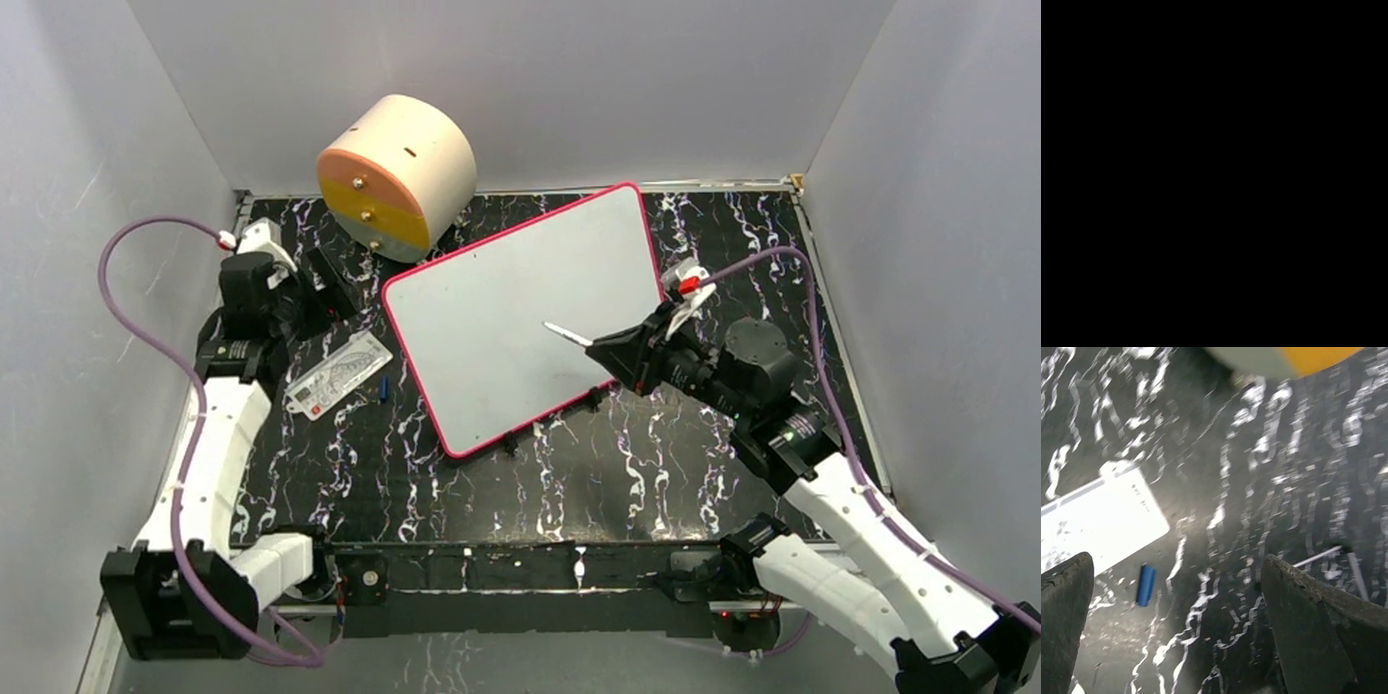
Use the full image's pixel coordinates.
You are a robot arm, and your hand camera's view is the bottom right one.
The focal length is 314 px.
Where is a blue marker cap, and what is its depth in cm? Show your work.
Position in the image: (1145, 584)
Opposite edges: (1142, 607), (1149, 565)
Span in pixels = √((1149 − 1142)² + (607 − 565)²) = 43 px
Physical span ≈ 4.2 cm
Depth = focal length × physical span / span in pixels = 314 × 4.2 / 43 = 30.7 cm
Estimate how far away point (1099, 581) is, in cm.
30.8
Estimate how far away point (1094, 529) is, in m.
0.304
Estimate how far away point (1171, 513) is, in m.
0.337
